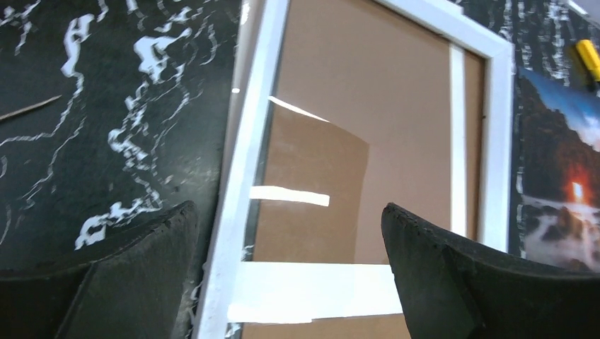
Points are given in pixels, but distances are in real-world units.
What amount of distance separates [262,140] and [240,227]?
0.265ft

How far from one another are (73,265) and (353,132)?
286mm

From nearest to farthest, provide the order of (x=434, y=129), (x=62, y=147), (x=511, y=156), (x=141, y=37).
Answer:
(x=62, y=147)
(x=141, y=37)
(x=434, y=129)
(x=511, y=156)

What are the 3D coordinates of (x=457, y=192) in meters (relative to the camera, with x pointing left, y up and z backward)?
(-0.203, -0.025, -0.378)

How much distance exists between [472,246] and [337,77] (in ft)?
0.870

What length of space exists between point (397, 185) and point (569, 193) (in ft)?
1.190

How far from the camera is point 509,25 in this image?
0.473 meters

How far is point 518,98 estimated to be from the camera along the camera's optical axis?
461 millimetres

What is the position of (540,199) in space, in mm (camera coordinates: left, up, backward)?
(-370, -41, -454)

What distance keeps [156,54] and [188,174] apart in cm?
10.5

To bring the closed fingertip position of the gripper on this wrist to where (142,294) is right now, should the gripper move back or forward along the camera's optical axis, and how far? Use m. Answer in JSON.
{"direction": "back", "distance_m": 0.055}

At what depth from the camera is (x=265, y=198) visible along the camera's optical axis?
0.915ft

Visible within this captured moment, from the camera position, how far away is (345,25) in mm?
337

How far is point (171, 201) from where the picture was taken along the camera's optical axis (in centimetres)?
24.7

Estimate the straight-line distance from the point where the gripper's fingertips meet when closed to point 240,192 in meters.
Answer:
0.127

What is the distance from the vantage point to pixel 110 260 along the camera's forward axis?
0.259ft

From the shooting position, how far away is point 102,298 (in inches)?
2.95

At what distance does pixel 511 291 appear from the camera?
0.201ft

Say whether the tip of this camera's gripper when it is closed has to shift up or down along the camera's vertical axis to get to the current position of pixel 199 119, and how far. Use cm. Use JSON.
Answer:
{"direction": "up", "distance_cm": 6.4}

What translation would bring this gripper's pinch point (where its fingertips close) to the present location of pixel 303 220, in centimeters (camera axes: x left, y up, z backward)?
(-1.1, -2.8, -14.2)

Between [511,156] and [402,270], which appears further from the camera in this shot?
[511,156]

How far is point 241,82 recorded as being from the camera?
28.2 centimetres

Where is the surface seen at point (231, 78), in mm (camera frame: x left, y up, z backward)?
(58, 86, -278)

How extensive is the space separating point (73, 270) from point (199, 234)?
0.190 m

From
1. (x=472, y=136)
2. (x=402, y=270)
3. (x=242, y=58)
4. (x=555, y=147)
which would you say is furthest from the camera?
(x=555, y=147)

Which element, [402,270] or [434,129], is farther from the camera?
[434,129]

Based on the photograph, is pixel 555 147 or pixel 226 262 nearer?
pixel 226 262
